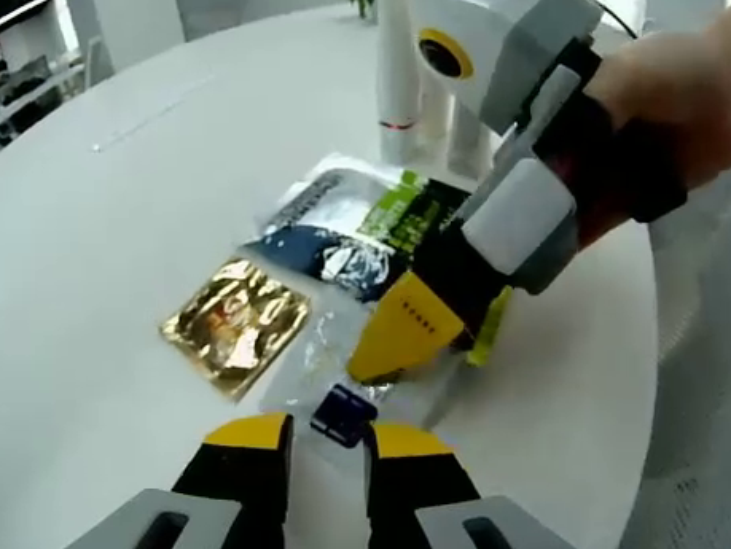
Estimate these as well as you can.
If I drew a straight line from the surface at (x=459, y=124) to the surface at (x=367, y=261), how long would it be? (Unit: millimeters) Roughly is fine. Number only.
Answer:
126
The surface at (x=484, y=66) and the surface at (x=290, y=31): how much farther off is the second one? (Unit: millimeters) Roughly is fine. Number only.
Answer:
608
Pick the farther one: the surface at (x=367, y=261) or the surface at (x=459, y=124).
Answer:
surface at (x=459, y=124)
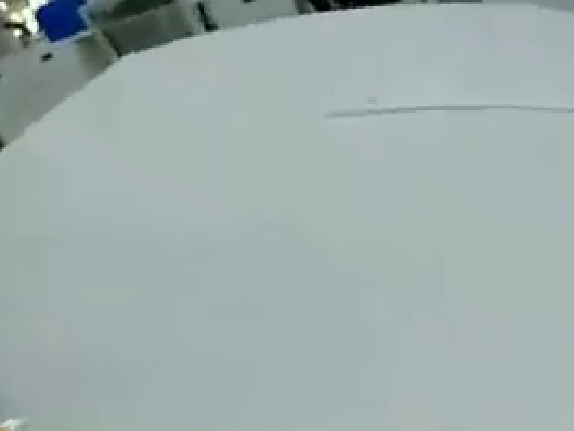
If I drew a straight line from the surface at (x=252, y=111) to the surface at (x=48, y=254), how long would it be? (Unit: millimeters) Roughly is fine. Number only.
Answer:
233
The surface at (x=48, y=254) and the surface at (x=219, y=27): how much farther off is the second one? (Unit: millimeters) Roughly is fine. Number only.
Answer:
1868
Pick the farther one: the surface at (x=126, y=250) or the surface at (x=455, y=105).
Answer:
surface at (x=455, y=105)
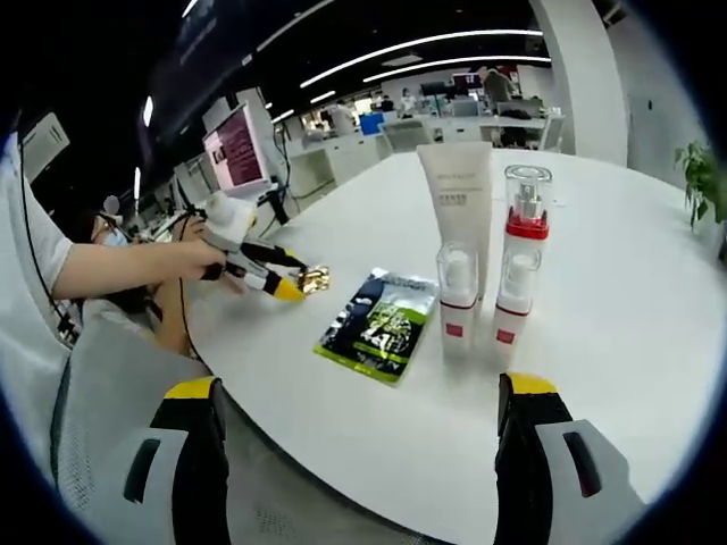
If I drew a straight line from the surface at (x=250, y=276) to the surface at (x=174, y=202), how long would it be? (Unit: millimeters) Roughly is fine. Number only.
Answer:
1499
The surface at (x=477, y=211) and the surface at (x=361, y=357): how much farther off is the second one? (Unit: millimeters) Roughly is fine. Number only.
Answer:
79
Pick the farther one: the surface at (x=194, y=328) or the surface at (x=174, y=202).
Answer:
surface at (x=174, y=202)
